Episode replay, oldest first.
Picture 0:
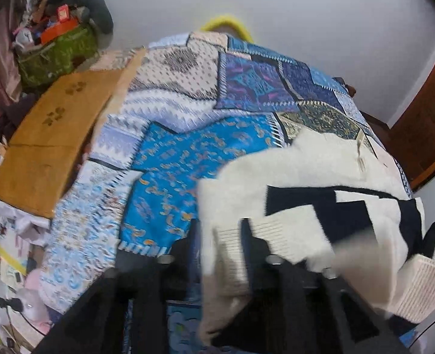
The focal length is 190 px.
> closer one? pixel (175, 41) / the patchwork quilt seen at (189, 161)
the patchwork quilt seen at (189, 161)
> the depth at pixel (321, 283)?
0.063 m
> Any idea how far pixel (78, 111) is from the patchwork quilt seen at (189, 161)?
0.361 m
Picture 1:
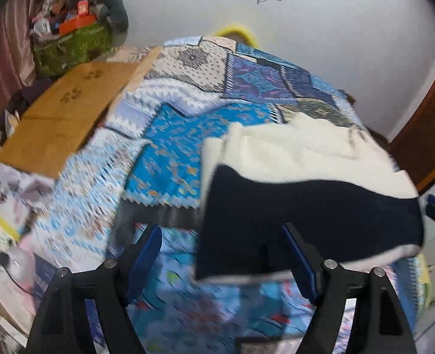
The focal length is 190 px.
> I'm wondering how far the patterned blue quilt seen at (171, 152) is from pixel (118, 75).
0.431 m
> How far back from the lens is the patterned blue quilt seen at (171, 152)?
0.276 m
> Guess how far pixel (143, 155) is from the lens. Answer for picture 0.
0.320 m
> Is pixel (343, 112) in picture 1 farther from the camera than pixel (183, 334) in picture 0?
yes
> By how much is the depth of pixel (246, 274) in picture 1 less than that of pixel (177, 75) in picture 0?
0.303 m
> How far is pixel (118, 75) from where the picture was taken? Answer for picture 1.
0.473 m
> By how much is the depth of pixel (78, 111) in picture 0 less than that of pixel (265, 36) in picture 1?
0.700 m
